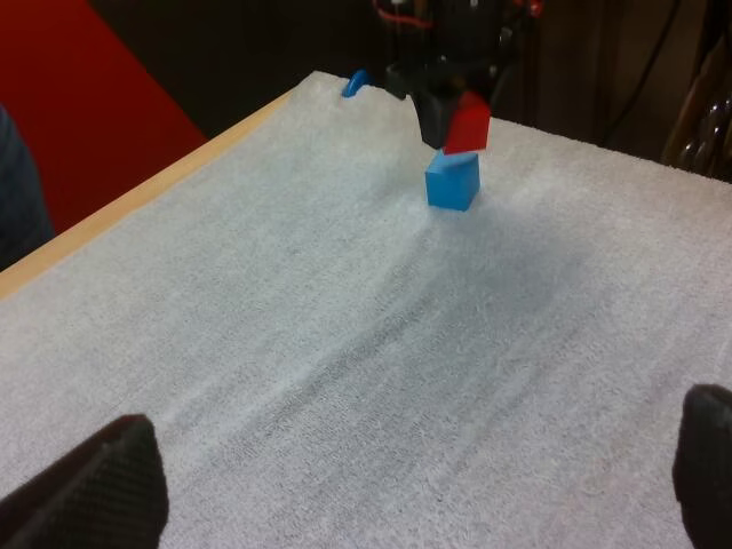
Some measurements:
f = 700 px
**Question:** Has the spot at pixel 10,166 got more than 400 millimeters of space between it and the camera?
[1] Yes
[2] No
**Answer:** [1] Yes

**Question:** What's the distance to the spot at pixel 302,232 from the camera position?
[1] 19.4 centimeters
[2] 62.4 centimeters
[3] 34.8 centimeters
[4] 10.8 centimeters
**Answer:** [2] 62.4 centimeters

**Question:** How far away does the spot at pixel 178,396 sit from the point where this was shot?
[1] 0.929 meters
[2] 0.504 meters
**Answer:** [2] 0.504 meters

